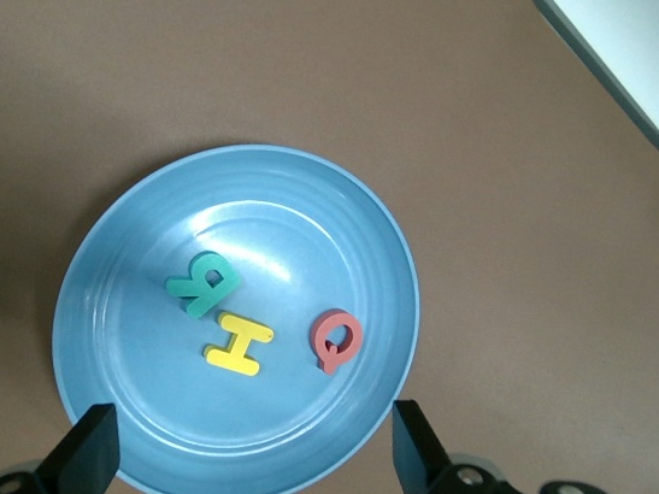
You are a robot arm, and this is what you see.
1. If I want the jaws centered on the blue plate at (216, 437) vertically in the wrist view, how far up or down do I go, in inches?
2.6 inches down.
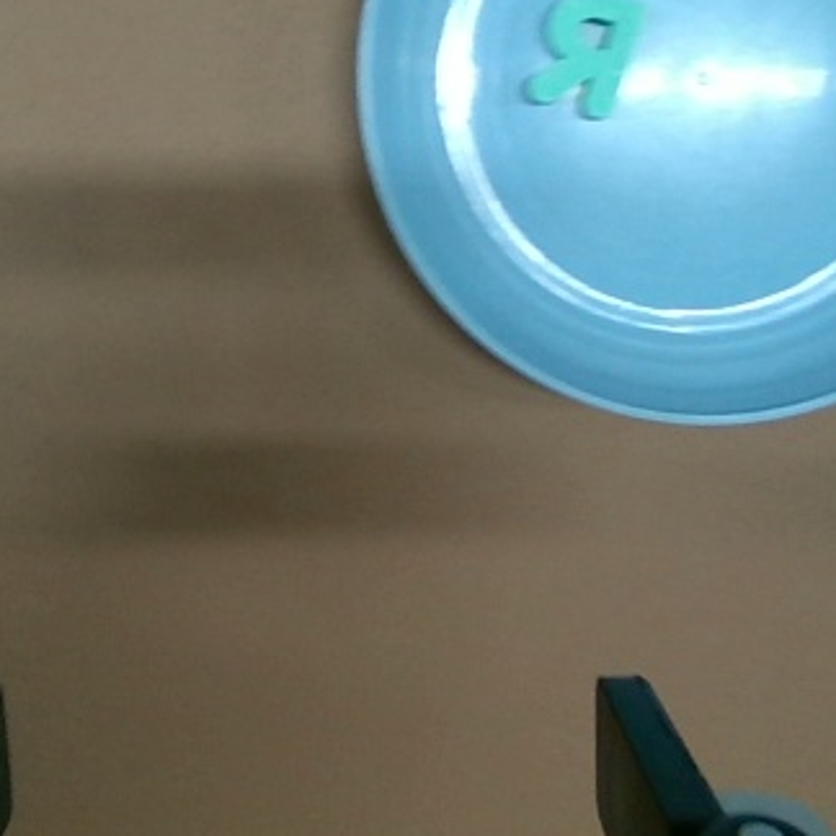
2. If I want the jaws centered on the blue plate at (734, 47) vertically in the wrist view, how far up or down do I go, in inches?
4.9 inches up.
